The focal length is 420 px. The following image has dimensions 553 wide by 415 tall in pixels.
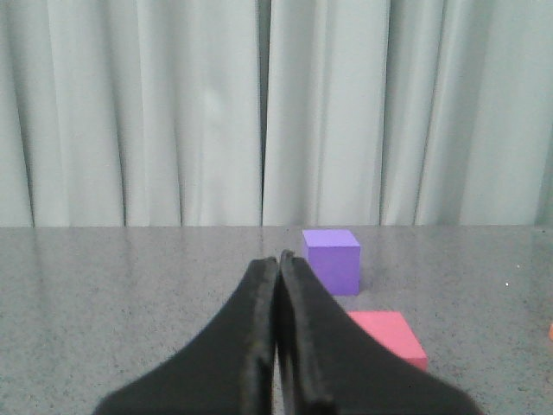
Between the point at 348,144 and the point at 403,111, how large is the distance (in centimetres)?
10.8

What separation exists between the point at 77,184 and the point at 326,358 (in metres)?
0.714

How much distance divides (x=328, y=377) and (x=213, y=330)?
0.025 m

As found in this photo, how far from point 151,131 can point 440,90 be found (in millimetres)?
480

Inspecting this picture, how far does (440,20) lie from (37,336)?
69.5 cm

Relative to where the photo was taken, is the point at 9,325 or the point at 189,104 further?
the point at 189,104

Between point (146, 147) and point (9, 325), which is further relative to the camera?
point (146, 147)

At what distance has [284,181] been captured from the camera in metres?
0.737

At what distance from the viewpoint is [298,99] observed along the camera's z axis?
71.5 centimetres

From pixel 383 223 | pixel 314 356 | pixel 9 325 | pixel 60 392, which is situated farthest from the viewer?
pixel 383 223

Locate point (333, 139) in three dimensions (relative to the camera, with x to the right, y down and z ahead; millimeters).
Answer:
(96, -84, 727)

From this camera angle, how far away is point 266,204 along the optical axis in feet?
2.426

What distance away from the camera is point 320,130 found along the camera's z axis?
73.1 cm

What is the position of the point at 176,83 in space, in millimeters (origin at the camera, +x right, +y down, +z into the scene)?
(-166, -173, 701)

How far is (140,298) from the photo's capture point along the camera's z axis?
48.1cm

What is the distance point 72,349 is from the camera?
15.14 inches

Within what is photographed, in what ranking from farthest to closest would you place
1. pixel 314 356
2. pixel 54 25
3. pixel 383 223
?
pixel 383 223, pixel 54 25, pixel 314 356

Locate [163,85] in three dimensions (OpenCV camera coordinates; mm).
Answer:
(-182, -165, 683)

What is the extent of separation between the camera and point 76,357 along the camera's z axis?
0.375 meters

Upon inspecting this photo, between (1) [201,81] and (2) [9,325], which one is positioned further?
(1) [201,81]

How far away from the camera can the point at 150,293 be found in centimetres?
49.2

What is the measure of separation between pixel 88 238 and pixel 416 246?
0.512 metres

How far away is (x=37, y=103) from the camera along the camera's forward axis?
68.6cm
